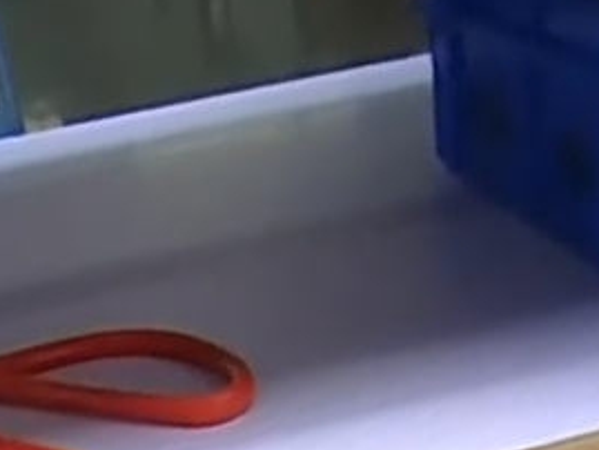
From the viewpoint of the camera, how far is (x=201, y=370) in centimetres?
38.0

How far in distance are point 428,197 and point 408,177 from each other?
0.011 meters

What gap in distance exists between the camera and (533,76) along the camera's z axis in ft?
1.456

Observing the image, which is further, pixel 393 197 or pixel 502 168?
pixel 393 197

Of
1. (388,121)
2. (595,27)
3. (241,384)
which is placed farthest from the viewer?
(388,121)

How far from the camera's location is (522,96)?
45.1cm

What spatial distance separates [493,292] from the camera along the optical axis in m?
0.501

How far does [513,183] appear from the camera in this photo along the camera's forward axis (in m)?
0.469

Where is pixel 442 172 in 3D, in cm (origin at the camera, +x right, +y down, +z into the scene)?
(5.1, -1.9, 51.5)

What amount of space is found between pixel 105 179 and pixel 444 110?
143 millimetres

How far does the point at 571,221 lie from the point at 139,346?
14.3cm

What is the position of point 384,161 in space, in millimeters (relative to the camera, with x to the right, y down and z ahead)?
(31, -24, 532)

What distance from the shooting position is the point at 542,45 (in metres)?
0.436

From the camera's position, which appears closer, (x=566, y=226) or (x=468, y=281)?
(x=566, y=226)

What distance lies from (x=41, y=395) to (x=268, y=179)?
19.5 cm

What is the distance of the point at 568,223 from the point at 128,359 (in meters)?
0.147

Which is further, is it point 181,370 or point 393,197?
point 393,197

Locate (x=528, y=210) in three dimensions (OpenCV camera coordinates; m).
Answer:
(0.074, -0.005, 0.464)

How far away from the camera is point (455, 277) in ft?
1.721

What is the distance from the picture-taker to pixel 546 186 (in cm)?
44.9

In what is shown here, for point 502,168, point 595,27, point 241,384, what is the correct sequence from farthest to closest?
point 502,168, point 595,27, point 241,384

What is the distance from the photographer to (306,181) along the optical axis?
55.0 cm

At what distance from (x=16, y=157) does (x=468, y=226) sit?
184 millimetres
